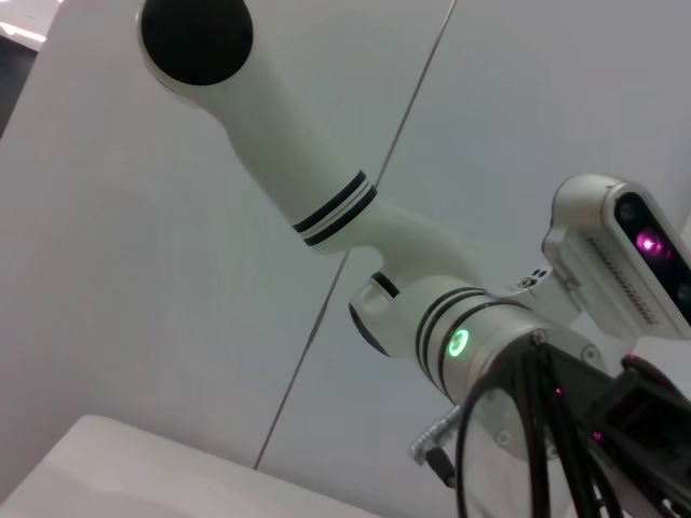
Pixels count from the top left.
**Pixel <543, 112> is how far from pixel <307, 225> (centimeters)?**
46.1 centimeters

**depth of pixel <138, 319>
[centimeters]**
70.7 centimeters

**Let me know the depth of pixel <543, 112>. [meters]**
0.771 meters

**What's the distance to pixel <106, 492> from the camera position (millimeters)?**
516 millimeters

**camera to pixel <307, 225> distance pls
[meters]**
0.417 meters

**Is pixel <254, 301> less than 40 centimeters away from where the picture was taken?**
No

